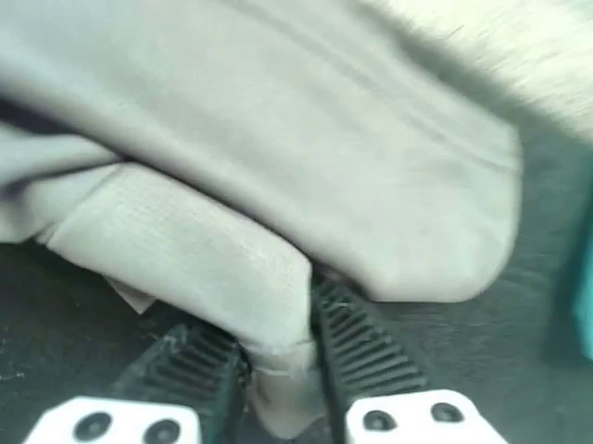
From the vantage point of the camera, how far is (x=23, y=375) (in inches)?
7.12

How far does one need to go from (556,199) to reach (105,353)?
19.9cm

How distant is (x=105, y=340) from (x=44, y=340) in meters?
0.025

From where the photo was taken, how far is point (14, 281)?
172 millimetres

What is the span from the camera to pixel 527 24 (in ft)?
0.525

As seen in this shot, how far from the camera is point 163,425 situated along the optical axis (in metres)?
0.073

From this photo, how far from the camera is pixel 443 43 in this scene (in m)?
0.161

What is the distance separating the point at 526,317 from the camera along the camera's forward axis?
0.184 metres

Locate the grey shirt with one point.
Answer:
(279, 204)

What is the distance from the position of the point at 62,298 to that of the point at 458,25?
7.51 inches

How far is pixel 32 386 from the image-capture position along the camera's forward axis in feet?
0.597

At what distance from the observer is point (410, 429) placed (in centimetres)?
7.3

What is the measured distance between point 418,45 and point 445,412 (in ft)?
0.433

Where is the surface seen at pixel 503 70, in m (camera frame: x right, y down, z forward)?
(0.082, -0.056, 0.163)

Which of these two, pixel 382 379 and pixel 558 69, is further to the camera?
pixel 558 69

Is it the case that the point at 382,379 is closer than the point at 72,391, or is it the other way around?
the point at 382,379

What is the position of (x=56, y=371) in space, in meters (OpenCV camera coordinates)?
(-0.101, 0.067, 0.181)

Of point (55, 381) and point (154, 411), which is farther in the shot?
point (55, 381)
